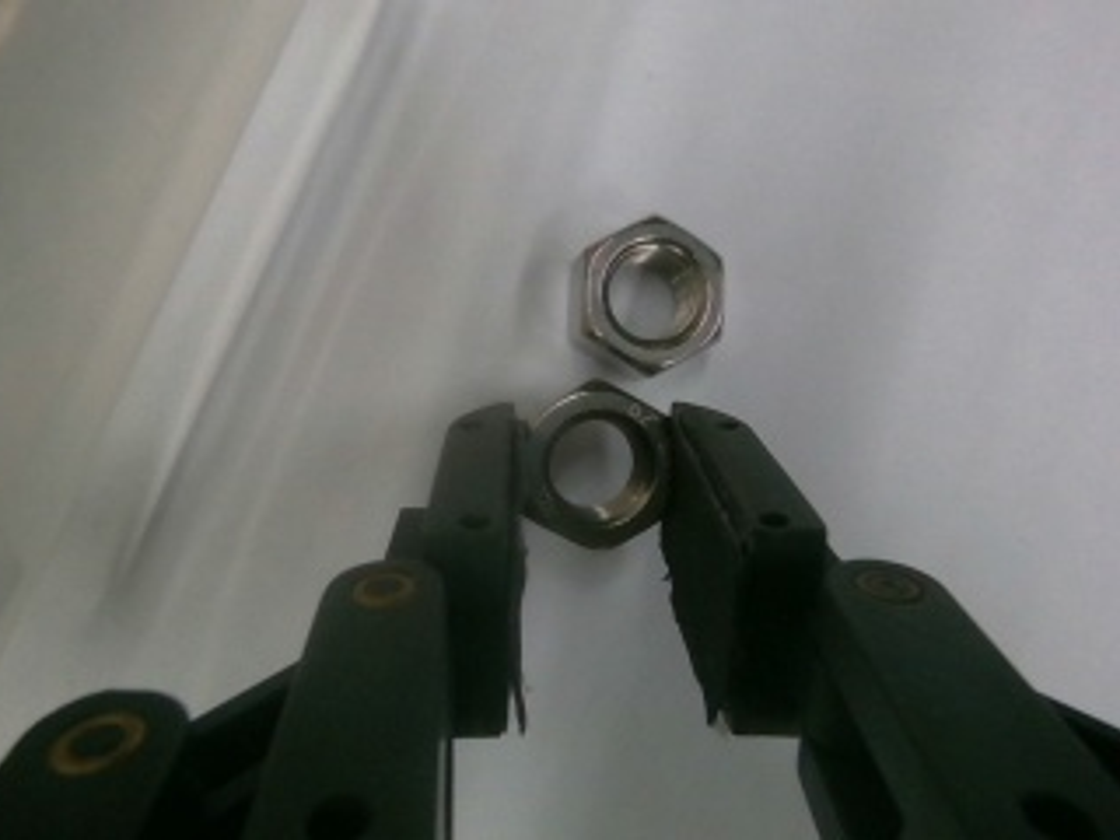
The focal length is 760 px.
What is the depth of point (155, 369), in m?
0.113
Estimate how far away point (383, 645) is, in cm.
6.0
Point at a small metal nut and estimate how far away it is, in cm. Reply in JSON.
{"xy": [652, 250], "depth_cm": 11.3}
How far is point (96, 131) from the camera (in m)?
0.111
